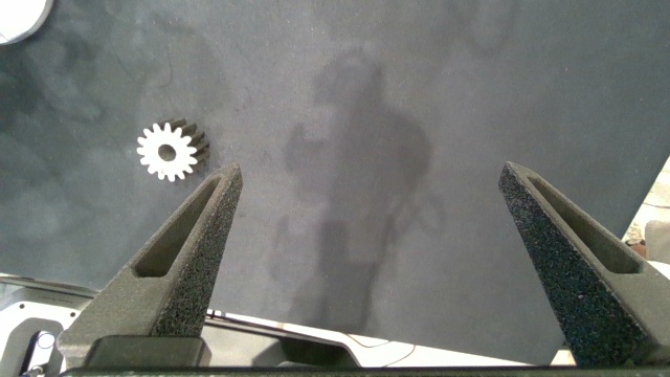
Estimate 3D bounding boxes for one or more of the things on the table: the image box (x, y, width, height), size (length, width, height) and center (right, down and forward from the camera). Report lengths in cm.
- white gear: [137, 123, 61, 59], [4.7, 4.5, 3.0], [-14.0, -3.5, 29.9] cm

